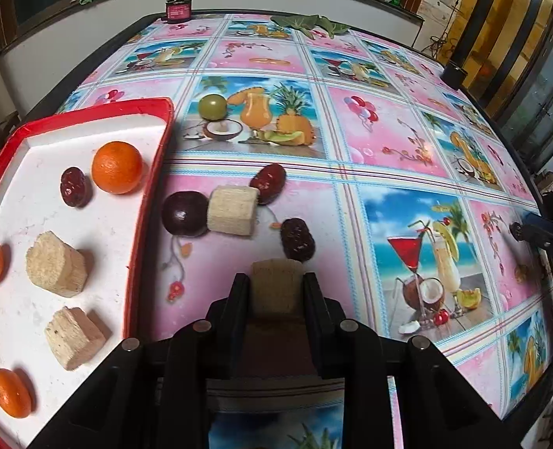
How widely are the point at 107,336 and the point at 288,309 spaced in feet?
0.332

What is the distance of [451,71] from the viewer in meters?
0.373

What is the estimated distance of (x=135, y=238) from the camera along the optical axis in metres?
0.103

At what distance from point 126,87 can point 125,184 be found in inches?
7.20

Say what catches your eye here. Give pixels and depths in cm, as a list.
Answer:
- tan sugarcane chunk (276, 288): 10.9 cm
- tablecloth (385, 130): 22.5 cm
- dark date (297, 238): 13.4 cm
- red tray (146, 204): 11.5 cm
- dark round fruit (184, 213): 12.5 cm

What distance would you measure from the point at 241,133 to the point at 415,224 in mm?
162

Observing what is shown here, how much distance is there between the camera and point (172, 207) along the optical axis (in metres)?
0.125

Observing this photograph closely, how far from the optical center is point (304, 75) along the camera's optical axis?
257mm

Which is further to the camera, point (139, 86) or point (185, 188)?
point (139, 86)

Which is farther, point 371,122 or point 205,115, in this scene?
point 371,122

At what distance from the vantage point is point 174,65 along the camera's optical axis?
242 mm

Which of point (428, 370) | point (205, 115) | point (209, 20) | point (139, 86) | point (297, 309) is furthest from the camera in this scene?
point (209, 20)

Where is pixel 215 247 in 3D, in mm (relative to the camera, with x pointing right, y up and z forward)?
(-36, -14, 139)

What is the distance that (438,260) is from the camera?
0.157m

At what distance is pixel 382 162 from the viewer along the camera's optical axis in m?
0.198

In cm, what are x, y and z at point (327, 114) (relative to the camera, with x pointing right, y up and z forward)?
(5.1, 11.0, 22.0)

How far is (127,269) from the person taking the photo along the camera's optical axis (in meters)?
0.119

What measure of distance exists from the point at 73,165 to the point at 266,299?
7.57 inches
